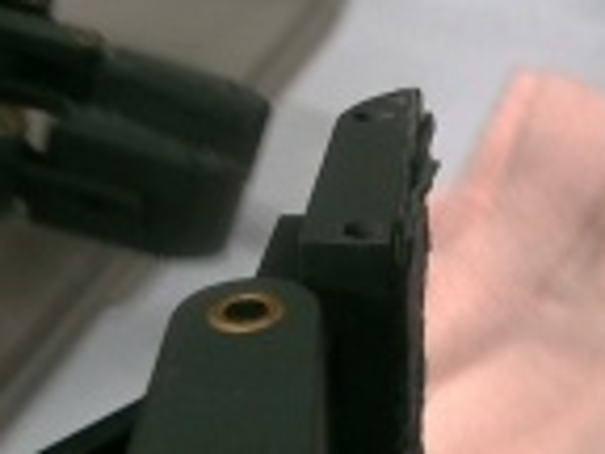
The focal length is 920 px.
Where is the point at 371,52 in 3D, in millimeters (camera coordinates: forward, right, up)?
(268, 21, 52)

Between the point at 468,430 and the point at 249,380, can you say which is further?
the point at 468,430

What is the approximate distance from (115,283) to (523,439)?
0.124 m

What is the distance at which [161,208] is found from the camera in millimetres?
189

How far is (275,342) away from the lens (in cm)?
7.0

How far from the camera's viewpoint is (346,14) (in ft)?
0.935

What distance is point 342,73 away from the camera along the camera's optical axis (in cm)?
26.8

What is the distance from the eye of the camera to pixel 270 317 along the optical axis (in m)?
0.074

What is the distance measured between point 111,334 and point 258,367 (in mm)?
183

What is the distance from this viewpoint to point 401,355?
0.078 metres

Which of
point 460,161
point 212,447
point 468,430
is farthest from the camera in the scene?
point 460,161

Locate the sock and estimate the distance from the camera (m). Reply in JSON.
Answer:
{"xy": [565, 351], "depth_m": 0.178}

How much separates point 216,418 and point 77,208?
0.133 meters

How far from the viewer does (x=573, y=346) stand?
178 mm

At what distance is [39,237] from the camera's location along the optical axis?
0.916 feet

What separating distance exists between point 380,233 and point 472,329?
12.0 cm

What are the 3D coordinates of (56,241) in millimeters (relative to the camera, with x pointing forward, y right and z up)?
(274, -67, -3)
